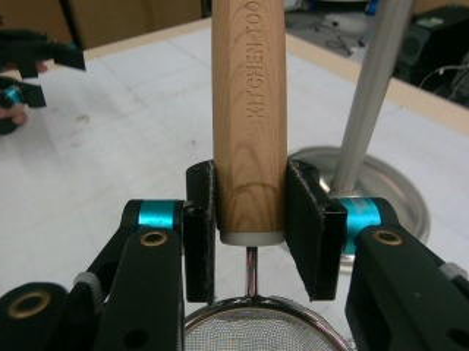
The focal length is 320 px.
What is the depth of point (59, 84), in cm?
48.6
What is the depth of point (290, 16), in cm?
261.4
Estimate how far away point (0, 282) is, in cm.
24.4
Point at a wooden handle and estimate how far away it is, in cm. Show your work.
Position in the image: (248, 19)
Edge pixels: (213, 122), (285, 122)
Size in pixels = 285 - 213 = 72 px
Physical size: about 2.2 cm
Depth = focal length * physical size / size in pixels = 320 * 2.2 / 72 = 9.8 cm
